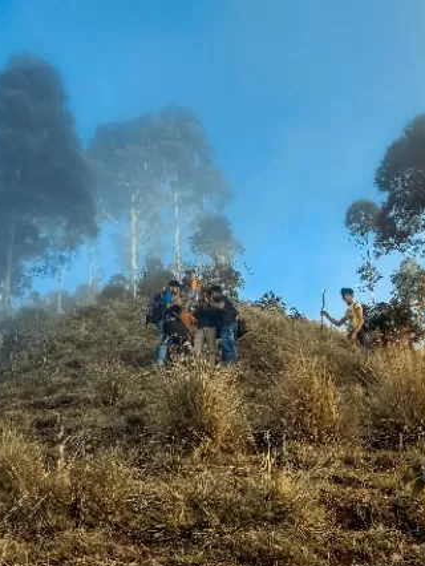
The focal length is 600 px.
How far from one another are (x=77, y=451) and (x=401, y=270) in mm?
21872

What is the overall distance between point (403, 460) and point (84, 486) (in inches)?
117

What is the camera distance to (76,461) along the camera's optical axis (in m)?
5.70

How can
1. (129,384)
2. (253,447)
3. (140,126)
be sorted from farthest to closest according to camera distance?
1. (140,126)
2. (129,384)
3. (253,447)

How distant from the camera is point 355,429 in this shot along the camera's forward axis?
21.3ft

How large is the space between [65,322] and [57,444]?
477 inches

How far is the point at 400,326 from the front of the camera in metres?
13.8

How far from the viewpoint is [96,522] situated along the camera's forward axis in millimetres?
4531

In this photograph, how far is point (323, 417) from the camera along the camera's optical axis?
6.49 metres

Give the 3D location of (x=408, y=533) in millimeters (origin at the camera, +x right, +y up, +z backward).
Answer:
(1392, -1781, -4297)

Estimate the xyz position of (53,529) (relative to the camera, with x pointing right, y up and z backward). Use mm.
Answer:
(-1176, -1821, -4420)

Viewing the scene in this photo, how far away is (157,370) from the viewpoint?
32.3 feet

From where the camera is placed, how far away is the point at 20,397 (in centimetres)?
984

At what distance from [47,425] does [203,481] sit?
3.48m

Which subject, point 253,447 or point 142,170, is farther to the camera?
point 142,170

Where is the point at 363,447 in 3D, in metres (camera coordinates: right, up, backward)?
(1.56, -1.70, -6.23)

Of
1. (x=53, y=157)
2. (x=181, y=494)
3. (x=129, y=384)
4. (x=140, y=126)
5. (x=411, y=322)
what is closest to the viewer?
(x=181, y=494)

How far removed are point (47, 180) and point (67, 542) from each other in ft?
143

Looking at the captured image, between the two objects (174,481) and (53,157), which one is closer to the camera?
(174,481)

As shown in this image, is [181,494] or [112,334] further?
[112,334]

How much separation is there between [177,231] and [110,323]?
3149cm

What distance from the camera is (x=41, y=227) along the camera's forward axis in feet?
152

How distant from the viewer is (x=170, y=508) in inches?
183
